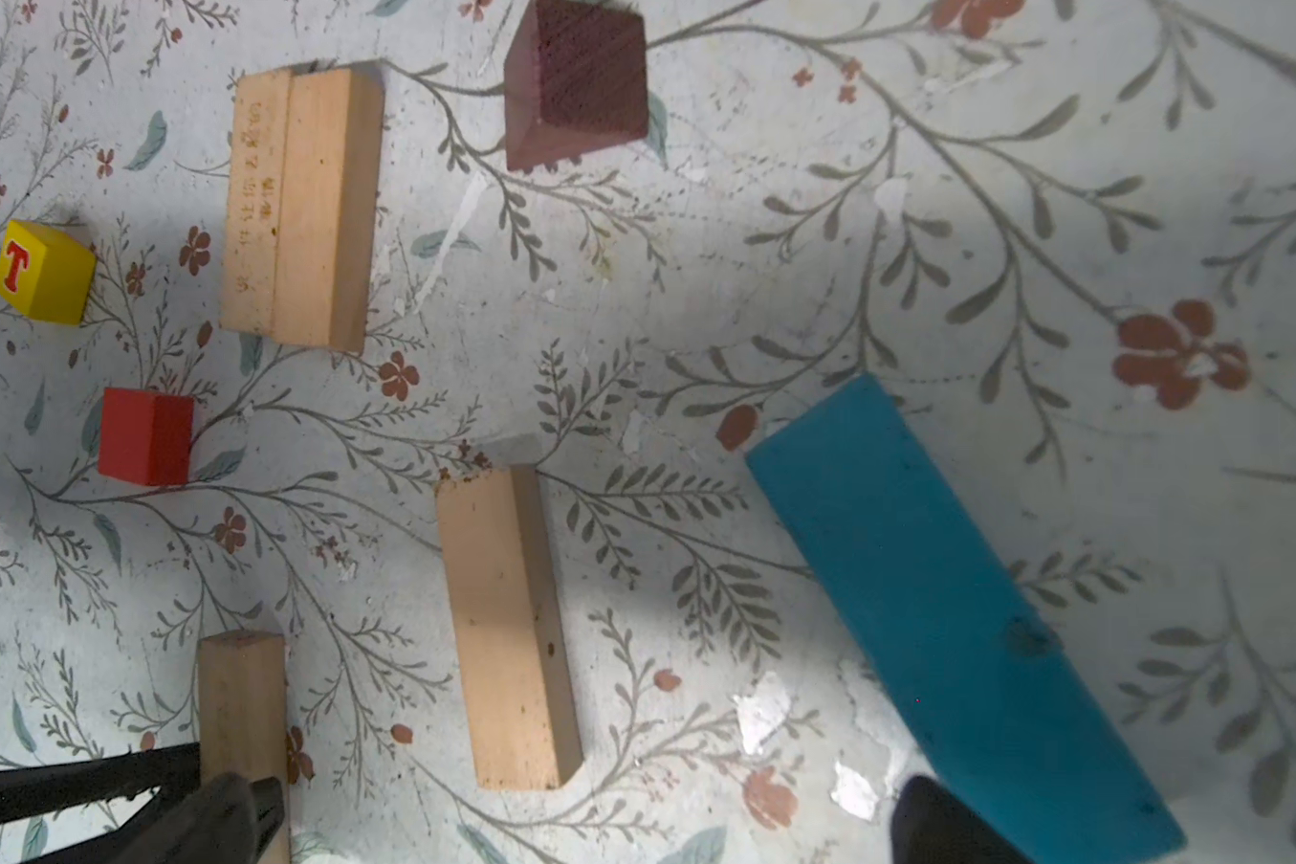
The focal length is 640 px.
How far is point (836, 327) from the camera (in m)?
0.14
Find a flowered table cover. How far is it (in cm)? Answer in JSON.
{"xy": [1081, 181], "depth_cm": 12.3}
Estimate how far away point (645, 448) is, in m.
0.16
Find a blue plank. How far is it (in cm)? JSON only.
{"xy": [962, 629], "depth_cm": 11.9}
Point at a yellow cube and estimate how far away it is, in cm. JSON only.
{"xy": [46, 270], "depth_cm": 24.8}
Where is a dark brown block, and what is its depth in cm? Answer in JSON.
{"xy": [574, 82], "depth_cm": 15.3}
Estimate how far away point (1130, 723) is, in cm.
12.0
